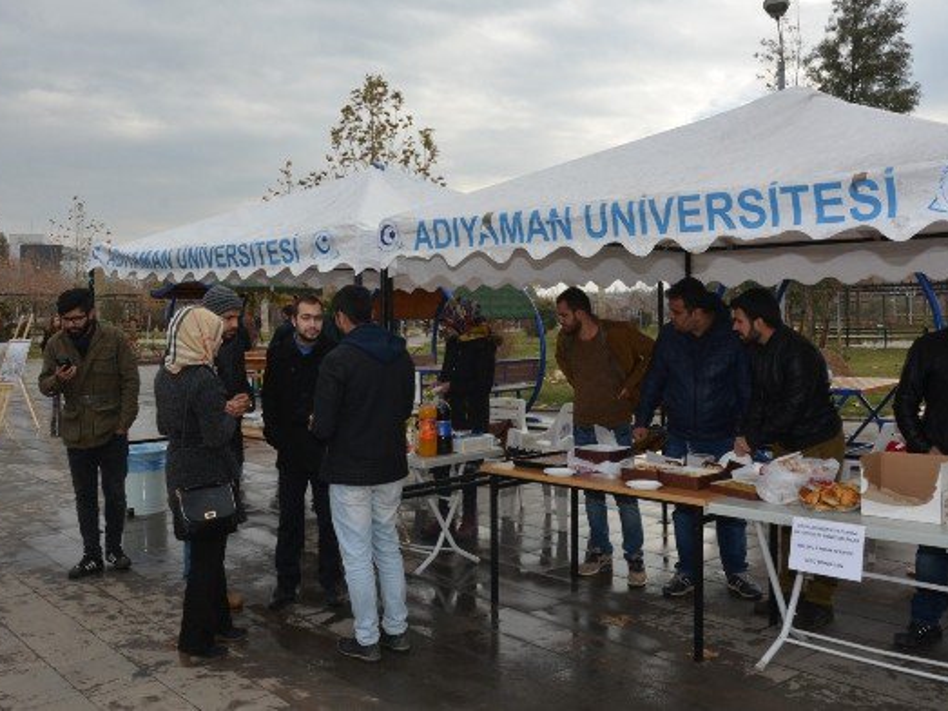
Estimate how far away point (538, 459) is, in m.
5.084
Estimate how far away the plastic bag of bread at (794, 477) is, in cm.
396.5
